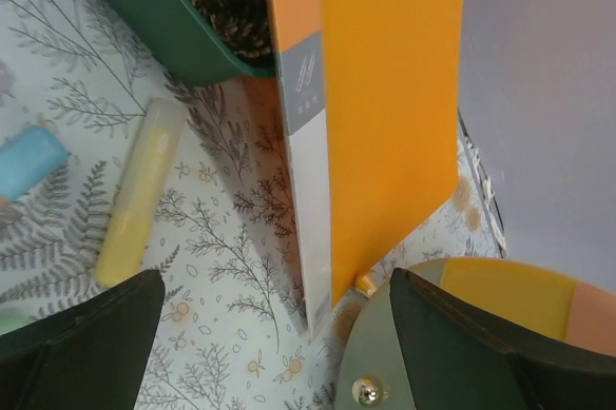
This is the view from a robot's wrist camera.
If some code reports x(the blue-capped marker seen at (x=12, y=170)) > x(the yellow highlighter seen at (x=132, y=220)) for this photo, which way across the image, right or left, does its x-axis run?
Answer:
left
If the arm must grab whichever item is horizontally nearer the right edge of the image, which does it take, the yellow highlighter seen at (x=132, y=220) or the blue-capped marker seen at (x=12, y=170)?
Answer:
the yellow highlighter
